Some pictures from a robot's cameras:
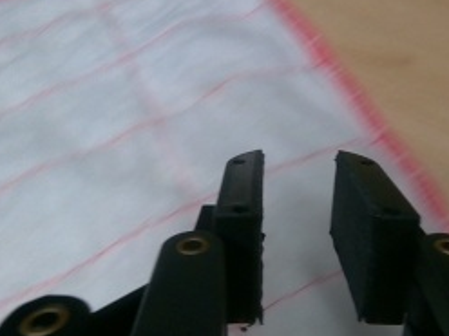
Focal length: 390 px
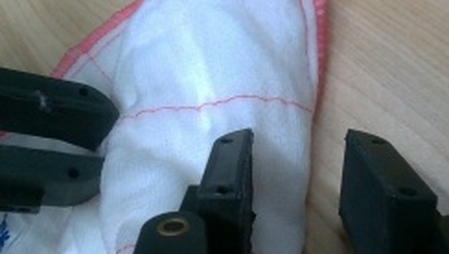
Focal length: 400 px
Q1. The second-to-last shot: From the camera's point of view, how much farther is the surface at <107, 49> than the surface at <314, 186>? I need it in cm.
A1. Approximately 6 centimetres

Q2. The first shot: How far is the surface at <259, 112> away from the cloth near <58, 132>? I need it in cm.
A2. Approximately 9 centimetres

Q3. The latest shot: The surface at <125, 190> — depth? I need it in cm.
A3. Approximately 10 centimetres

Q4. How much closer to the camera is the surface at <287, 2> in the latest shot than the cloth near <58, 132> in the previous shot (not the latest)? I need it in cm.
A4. 7 centimetres

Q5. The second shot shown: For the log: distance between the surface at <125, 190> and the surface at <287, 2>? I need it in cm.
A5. Approximately 7 centimetres

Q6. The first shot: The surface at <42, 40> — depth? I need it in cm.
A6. Approximately 22 centimetres

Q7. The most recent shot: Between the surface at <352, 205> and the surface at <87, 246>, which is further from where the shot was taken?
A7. The surface at <87, 246>

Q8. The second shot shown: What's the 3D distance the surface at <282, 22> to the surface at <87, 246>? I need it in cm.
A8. Approximately 8 centimetres

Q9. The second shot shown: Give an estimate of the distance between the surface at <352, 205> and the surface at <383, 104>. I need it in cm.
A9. Approximately 5 centimetres

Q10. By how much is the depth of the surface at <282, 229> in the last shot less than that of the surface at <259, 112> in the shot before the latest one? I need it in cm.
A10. 8 centimetres

